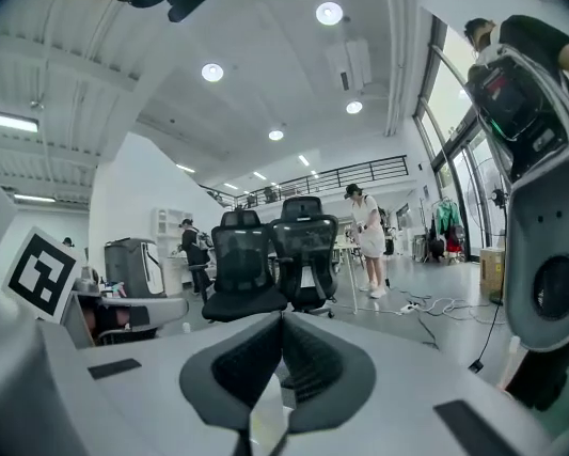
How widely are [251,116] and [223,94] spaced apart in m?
1.29

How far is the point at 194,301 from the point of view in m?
2.34

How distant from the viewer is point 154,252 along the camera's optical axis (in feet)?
6.55

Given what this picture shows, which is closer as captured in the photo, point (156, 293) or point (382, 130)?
point (156, 293)

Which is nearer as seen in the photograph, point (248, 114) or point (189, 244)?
point (189, 244)

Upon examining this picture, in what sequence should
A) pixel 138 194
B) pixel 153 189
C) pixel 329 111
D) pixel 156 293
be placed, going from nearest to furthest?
pixel 156 293 → pixel 138 194 → pixel 153 189 → pixel 329 111

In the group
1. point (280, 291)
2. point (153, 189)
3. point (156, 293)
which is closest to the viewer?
point (280, 291)

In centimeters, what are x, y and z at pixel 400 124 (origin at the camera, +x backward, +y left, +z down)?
(-435.8, -406.0, -363.7)

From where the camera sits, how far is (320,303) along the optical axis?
3.771 ft

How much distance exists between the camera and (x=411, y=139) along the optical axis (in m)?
4.04

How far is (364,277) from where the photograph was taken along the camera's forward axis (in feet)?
10.11

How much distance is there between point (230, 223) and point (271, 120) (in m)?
5.62

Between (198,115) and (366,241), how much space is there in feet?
21.18

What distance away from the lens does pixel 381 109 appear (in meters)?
4.34

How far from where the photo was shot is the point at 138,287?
160.5 centimetres

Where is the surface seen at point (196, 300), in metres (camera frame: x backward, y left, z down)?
(-2.384, 1.486, 1.230)

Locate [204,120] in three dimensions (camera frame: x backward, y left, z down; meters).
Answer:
(-4.885, 2.898, -3.952)

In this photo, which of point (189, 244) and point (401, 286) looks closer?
point (401, 286)

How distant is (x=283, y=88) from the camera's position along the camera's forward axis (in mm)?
4054

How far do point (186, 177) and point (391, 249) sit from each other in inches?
192.43

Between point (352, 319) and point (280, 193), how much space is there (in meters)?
6.19

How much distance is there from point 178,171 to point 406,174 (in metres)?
7.07

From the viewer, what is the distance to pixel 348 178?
5.68 meters
